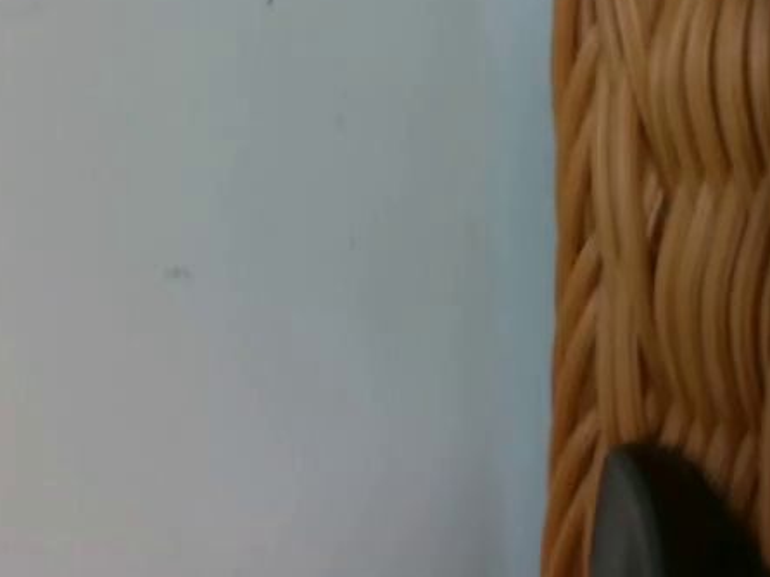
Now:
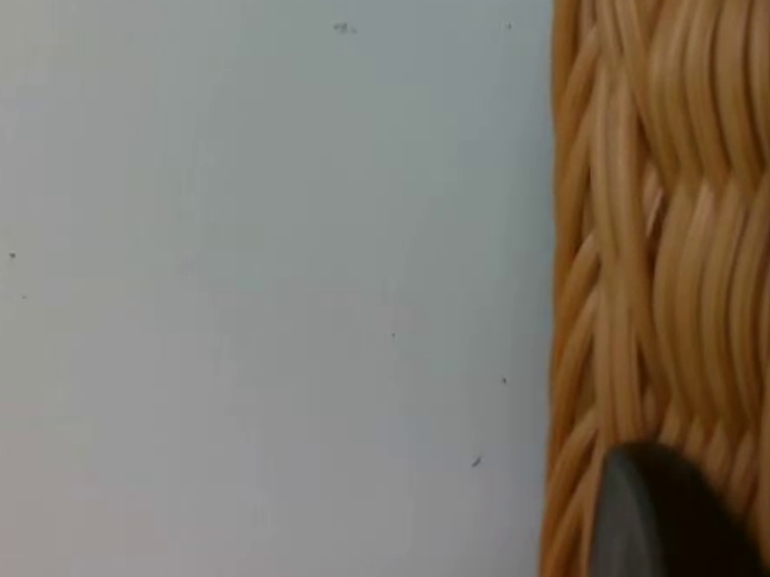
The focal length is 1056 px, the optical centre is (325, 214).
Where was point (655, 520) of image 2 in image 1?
on the gripper
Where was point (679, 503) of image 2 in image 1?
on the gripper
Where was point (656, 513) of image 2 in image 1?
on the gripper
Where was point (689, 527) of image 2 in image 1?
on the gripper
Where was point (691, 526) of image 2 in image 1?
on the gripper
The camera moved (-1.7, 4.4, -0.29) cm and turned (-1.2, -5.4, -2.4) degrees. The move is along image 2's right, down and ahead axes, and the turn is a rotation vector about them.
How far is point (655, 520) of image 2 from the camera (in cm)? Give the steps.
Same point in image 1: it moves with the camera, so can't triangulate
Estimated depth ≈ 9.6 cm
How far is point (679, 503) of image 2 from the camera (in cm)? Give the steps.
Same point in image 1: it moves with the camera, so can't triangulate
Estimated depth ≈ 9.9 cm
